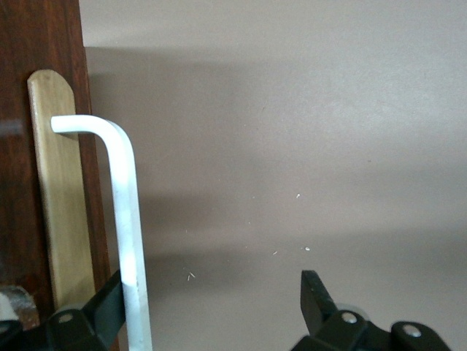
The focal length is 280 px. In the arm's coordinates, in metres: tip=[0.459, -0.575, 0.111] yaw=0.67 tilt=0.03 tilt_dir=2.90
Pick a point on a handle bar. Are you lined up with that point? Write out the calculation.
Handle bar: pixel (130, 242)
Where the gripper would land: (228, 233)
Gap right in the picture ≈ -0.037 m
Gap up in the picture ≈ 0.036 m, ignoring height (the point only appears below the landing spot because of the viewpoint)
Picture right, in the arm's axes = (cos(yaw), sin(yaw)) = (cos(0.67), sin(0.67)) = (0.784, 0.621)
Picture up, in the arm's axes = (-sin(yaw), cos(yaw)) = (-0.621, 0.784)
Move = gap right × picture right + gap up × picture up = -0.037 × (0.784, 0.621) + 0.036 × (-0.621, 0.784) = (-0.051, 0.005) m
New position = tip + move = (0.459, -0.575) + (-0.051, 0.005) = (0.408, -0.570) m
Length of the move = √((-0.051)² + 0.005²) = 0.051 m
Lined up (within 0.02 m)? 0.051 ≥ 0.02, so no
